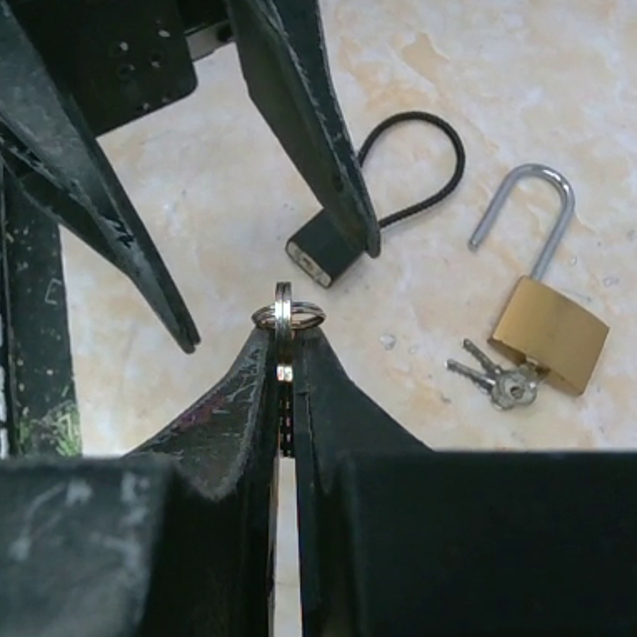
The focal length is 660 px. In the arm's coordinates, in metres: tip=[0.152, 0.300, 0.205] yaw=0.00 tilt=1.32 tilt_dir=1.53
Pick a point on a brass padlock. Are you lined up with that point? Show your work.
Brass padlock: pixel (546, 331)
Going straight down, the gripper lands at: (238, 459)
Error right in the picture ≈ 0.162 m
Error up in the picture ≈ 0.068 m
Picture right, in the arm's axes = (cos(yaw), sin(yaw)) = (cos(0.00), sin(0.00)) = (1.000, 0.000)
Picture up, in the arm's axes = (-sin(yaw), cos(yaw)) = (0.000, 1.000)
Move = error right · picture right + error up · picture up = 0.162 · (1.000, 0.000) + 0.068 · (0.000, 1.000) = (0.162, 0.068) m
Goal = tip + move = (0.152, 0.300) + (0.162, 0.068) = (0.314, 0.368) m
Distance to move = √(0.162² + 0.068²) = 0.176 m
Lined up (within 0.02 m)? 0.176 ≥ 0.02, so no
